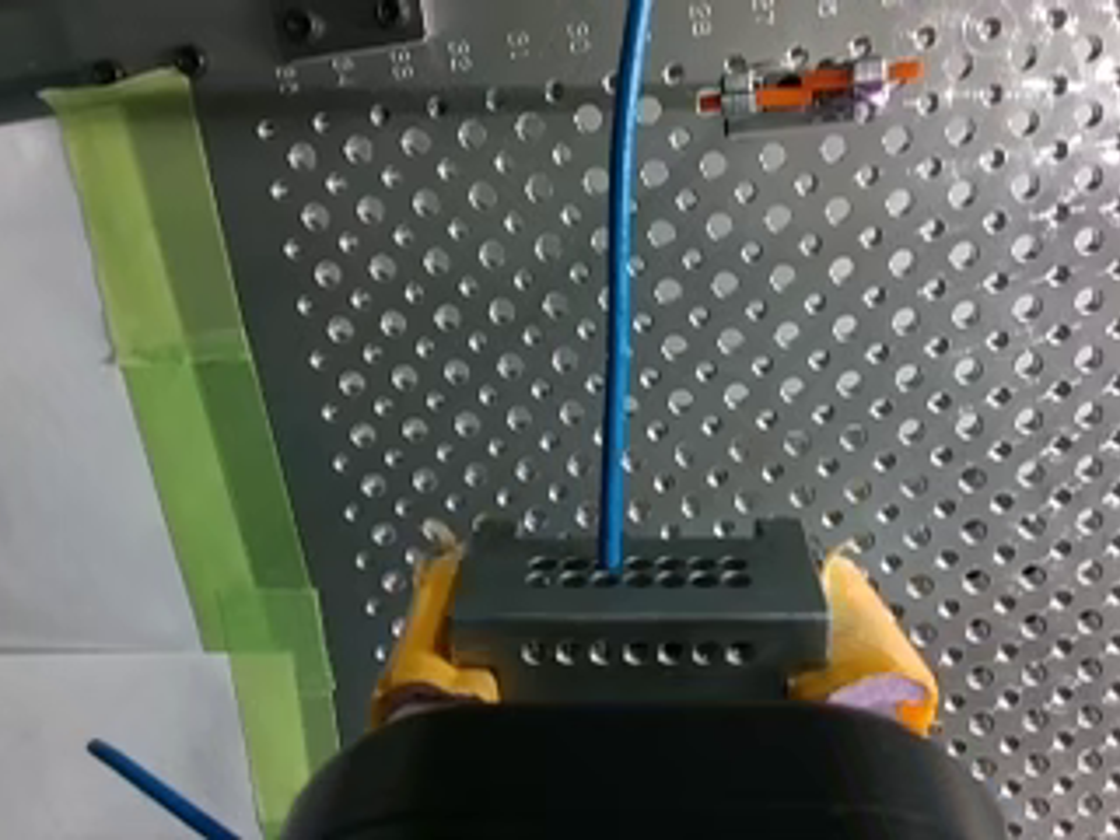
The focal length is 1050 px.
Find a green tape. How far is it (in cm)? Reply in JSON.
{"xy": [127, 124], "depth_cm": 36.6}
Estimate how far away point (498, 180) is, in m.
0.36
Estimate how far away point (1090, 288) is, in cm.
35.9
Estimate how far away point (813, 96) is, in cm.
19.8
